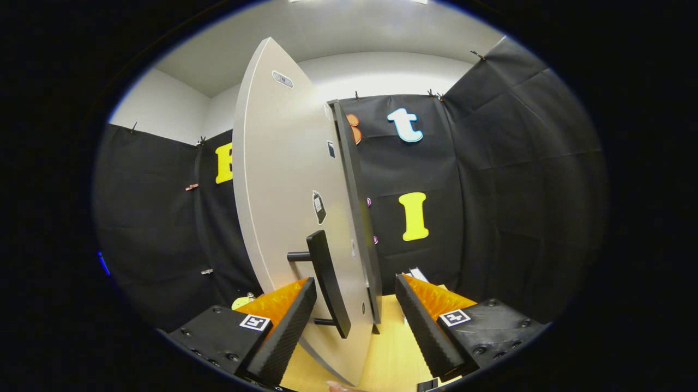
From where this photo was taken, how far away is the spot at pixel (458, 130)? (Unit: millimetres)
833 millimeters.
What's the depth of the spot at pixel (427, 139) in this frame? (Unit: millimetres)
932 millimeters.
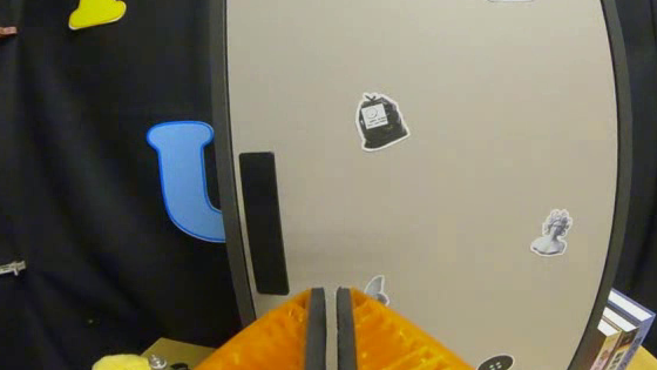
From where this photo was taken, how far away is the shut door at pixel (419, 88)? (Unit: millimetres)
285 millimeters.
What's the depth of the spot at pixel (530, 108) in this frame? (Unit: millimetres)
270 millimeters.
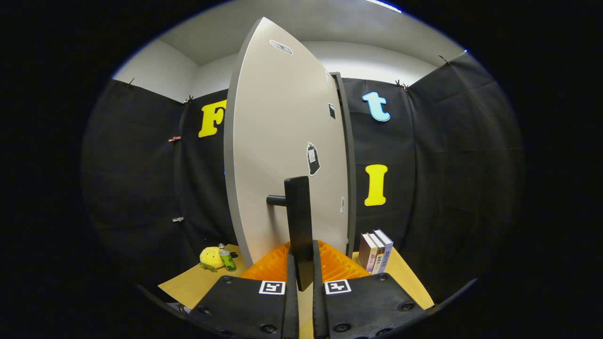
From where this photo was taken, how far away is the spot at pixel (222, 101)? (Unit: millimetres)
839 millimeters.
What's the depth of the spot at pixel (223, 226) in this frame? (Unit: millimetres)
850 millimeters.
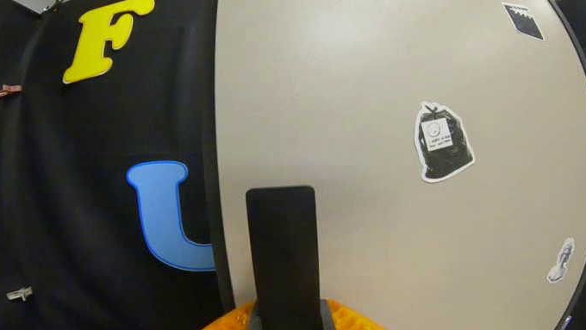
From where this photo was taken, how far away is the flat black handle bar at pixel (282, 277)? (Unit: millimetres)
126 millimeters.
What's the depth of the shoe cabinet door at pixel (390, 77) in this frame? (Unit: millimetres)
162 millimeters.
